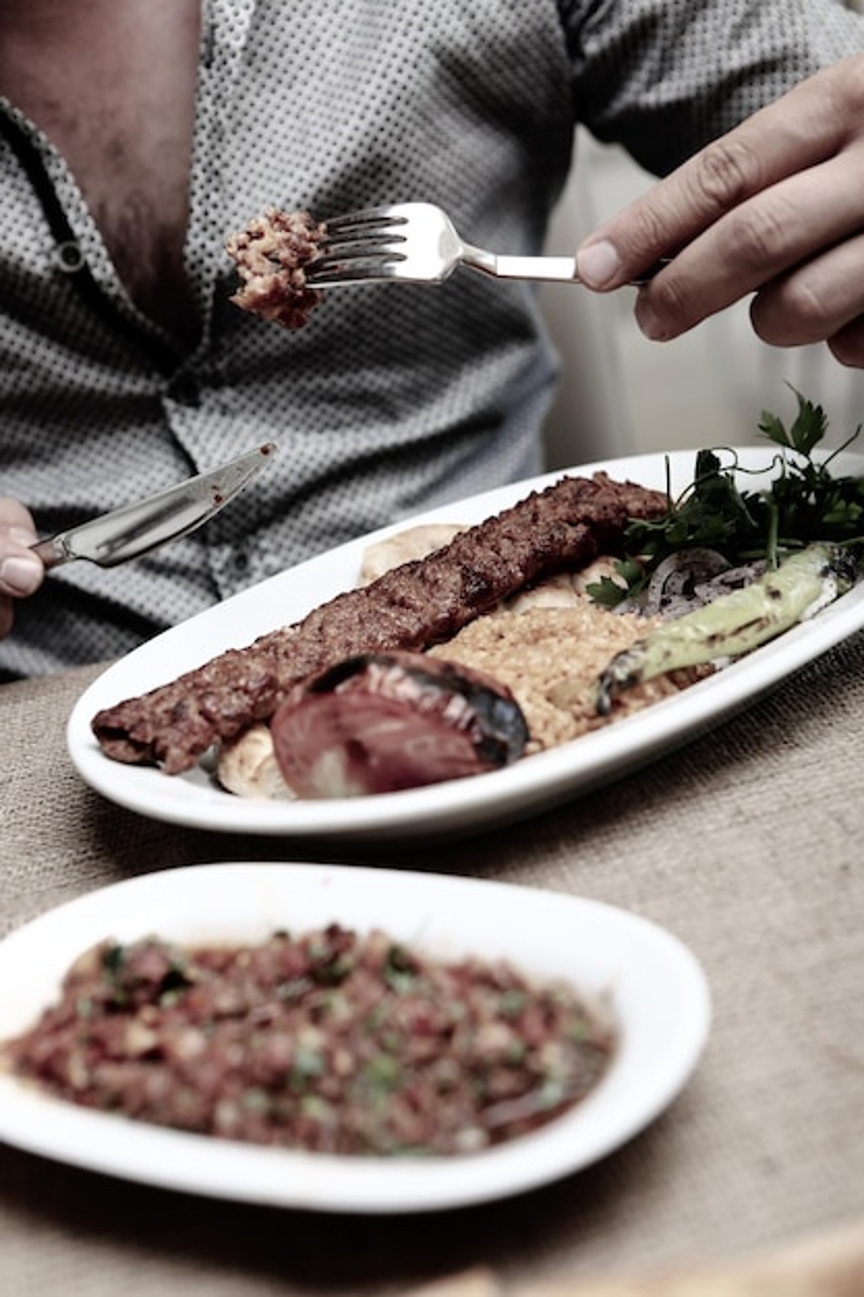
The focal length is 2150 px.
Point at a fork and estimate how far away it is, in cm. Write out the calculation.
Position in the image: (417, 253)
Edge pixels: (322, 245), (657, 266)
Apparent size = √((657 - 322)² + (266 - 245)²) = 336 px
True size ≈ 13.2 cm
Depth = focal length · true size / apparent size = 2150 · 13.2 / 336 = 84.5 cm
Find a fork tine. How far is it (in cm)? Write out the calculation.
Position in the image: (351, 274)
Edge pixels: (307, 278), (398, 268)
Apparent size = √((398 - 307)² + (278 - 268)²) = 92 px
True size ≈ 3.6 cm
Depth = focal length · true size / apparent size = 2150 · 3.6 / 92 = 84.1 cm
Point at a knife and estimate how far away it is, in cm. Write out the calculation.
Position in the image: (154, 516)
Edge pixels: (46, 564), (274, 450)
Apparent size = √((274 - 46)² + (564 - 450)²) = 255 px
True size ≈ 10.7 cm
Depth = focal length · true size / apparent size = 2150 · 10.7 / 255 = 90.2 cm
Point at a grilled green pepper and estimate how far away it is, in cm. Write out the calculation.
Position in the image: (734, 620)
Edge pixels: (597, 688), (852, 560)
Apparent size = √((852 - 597)² + (688 - 560)²) = 285 px
True size ≈ 10.3 cm
Depth = focal length · true size / apparent size = 2150 · 10.3 / 285 = 77.7 cm
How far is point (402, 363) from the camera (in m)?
1.100
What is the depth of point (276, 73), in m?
1.019
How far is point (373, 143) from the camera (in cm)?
103.6
